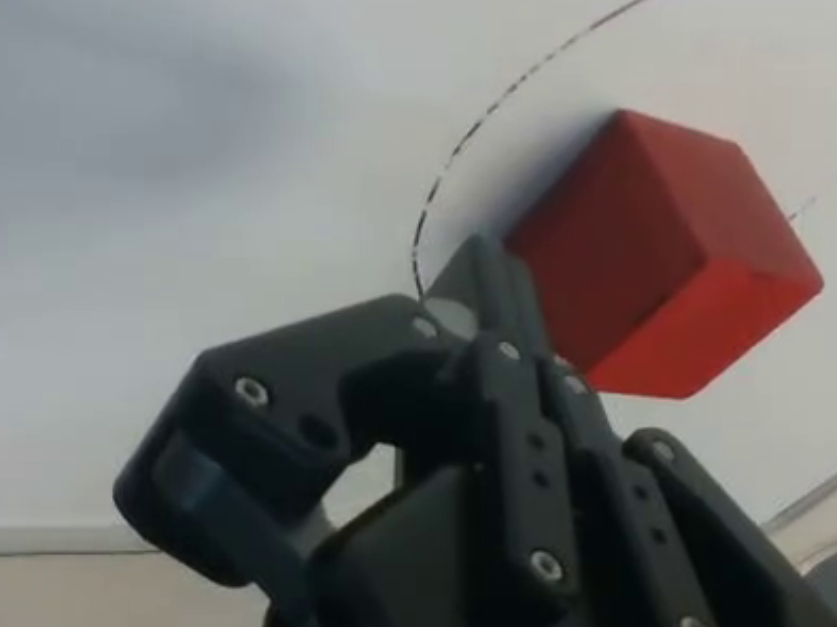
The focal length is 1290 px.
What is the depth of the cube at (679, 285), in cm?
33.5
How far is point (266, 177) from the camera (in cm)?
31.6
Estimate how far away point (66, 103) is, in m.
0.277
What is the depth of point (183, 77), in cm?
28.1
